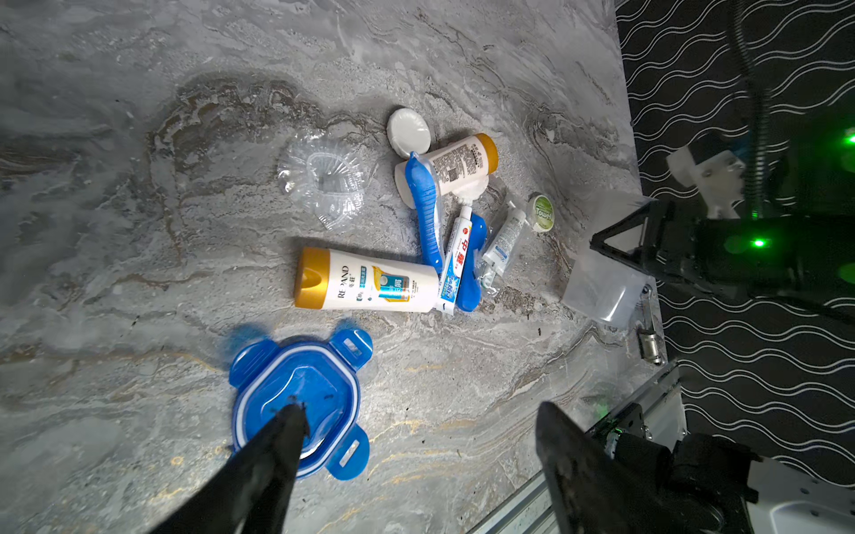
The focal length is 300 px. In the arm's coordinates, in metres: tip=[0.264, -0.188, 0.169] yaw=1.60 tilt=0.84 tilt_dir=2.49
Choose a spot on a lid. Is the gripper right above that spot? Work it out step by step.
Lid: pixel (277, 370)
Spot straight below the gripper: (303, 353)
Offset right in the image ~ -0.016 m
Offset up in the image ~ -0.010 m
Image right, in the arm's axes = (cos(yaw), sin(yaw)) = (cos(1.60), sin(1.60)) = (-0.029, 1.000)
Image up, in the arm's axes = (-sin(yaw), cos(yaw)) = (-1.000, -0.029)
Move = offset right * image right + offset up * image up = -0.016 * (-0.029, 1.000) + (-0.010) * (-1.000, -0.029) = (0.010, -0.016) m
Goal = tip + move = (0.264, -0.188) + (0.010, -0.016) = (0.274, -0.204) m
Length of the move = sqrt(0.010**2 + (-0.016)**2) = 0.019 m
Lined up (within 0.02 m)? 0.019 < 0.02, so yes
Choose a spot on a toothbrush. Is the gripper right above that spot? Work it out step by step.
Toothbrush: pixel (428, 208)
Spot straight below the gripper: (303, 353)
Offset right in the image ~ 0.094 m
Offset up in the image ~ 0.110 m
Image right, in the arm's axes = (cos(yaw), sin(yaw)) = (cos(1.60), sin(1.60)) = (-0.029, 1.000)
Image up, in the arm's axes = (-sin(yaw), cos(yaw)) = (-1.000, -0.029)
Move = offset right * image right + offset up * image up = 0.094 * (-0.029, 1.000) + 0.110 * (-1.000, -0.029) = (-0.113, 0.091) m
Goal = tip + move = (0.264, -0.188) + (-0.113, 0.091) = (0.151, -0.097) m
Length of the move = sqrt((-0.113)**2 + 0.091**2) = 0.145 m
Lined up (within 0.02 m)? 0.145 >= 0.02, so no
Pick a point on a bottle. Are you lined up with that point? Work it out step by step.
Bottle: pixel (370, 279)
Spot straight below the gripper: (303, 353)
Offset right in the image ~ 0.045 m
Offset up in the image ~ 0.051 m
Image right, in the arm's axes = (cos(yaw), sin(yaw)) = (cos(1.60), sin(1.60)) = (-0.029, 1.000)
Image up, in the arm's axes = (-sin(yaw), cos(yaw)) = (-1.000, -0.029)
Move = offset right * image right + offset up * image up = 0.045 * (-0.029, 1.000) + 0.051 * (-1.000, -0.029) = (-0.052, 0.044) m
Goal = tip + move = (0.264, -0.188) + (-0.052, 0.044) = (0.212, -0.144) m
Length of the move = sqrt((-0.052)**2 + 0.044**2) = 0.068 m
Lined up (within 0.02 m)? 0.068 >= 0.02, so no
